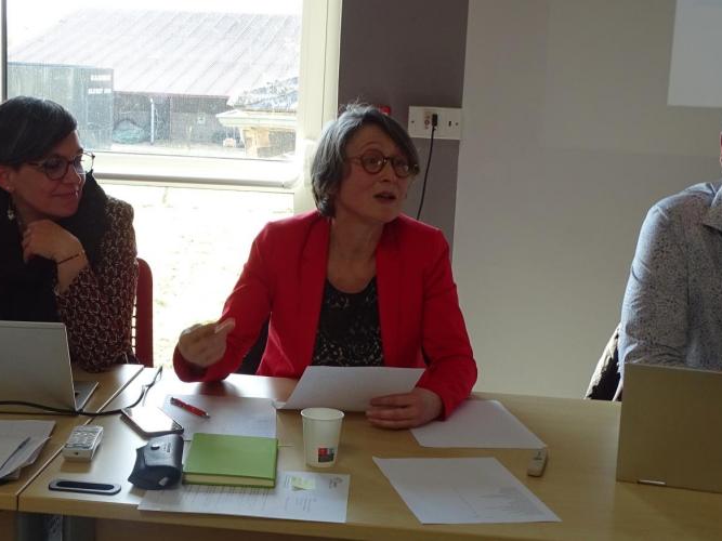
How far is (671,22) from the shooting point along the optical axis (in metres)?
3.11

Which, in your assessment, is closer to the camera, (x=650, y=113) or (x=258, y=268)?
(x=258, y=268)

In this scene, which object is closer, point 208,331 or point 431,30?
point 208,331

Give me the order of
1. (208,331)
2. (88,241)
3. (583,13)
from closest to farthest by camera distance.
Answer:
1. (208,331)
2. (88,241)
3. (583,13)

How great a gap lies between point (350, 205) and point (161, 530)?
0.92 meters

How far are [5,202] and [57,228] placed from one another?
0.16 m

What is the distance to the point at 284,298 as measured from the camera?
6.78 ft

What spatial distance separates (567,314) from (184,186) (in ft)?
4.76

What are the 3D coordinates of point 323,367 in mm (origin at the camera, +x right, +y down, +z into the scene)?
(-67, 169, 1661)

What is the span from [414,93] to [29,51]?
57.9 inches

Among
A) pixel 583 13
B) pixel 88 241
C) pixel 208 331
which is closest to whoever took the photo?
pixel 208 331

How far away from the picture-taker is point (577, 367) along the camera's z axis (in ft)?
10.9

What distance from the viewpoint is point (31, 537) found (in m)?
1.37

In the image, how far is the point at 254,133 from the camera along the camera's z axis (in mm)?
3510

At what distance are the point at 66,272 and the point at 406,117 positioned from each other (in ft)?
4.84

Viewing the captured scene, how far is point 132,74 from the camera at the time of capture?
138 inches

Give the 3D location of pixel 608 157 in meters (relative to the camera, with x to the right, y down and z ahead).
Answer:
(0.80, -0.37, 3.18)

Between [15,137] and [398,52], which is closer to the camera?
[15,137]

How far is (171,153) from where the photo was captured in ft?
11.6

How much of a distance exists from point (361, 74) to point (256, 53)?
504 millimetres

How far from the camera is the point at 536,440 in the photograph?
1.67 meters

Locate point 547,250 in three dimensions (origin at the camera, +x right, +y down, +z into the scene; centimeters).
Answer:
(62, -7, 325)

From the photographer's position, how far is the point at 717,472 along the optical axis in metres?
1.47
